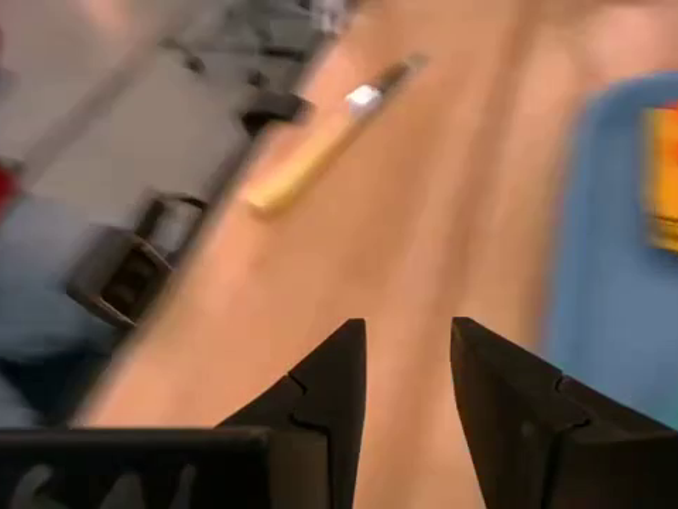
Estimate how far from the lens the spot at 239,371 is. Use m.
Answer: 0.261
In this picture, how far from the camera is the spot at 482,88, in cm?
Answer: 35.7
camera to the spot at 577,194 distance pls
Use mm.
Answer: 253
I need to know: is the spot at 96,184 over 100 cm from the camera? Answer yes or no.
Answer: Yes.
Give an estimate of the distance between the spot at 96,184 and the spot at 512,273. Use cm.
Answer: 179.9
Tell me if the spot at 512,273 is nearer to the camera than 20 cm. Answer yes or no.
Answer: No.
